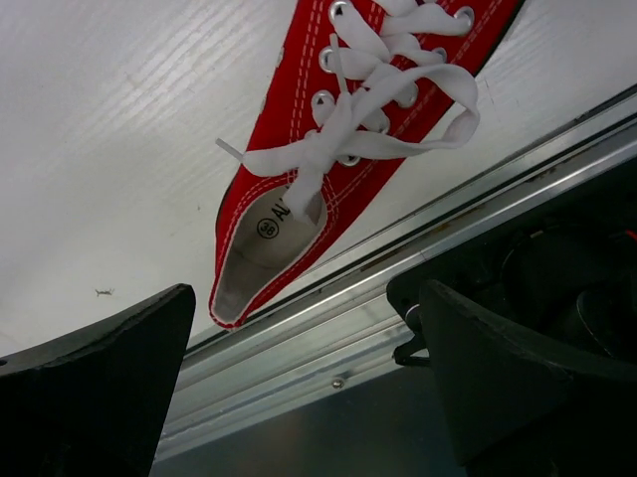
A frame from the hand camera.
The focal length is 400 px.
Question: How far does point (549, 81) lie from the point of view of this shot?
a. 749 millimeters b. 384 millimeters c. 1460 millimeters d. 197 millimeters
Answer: d

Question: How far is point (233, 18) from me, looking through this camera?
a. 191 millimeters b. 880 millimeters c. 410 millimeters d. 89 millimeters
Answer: a

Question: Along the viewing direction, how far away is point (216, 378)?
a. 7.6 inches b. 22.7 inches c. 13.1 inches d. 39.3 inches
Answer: c

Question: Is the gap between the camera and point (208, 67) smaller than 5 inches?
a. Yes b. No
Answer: b

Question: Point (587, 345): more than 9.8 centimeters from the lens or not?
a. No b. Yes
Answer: b

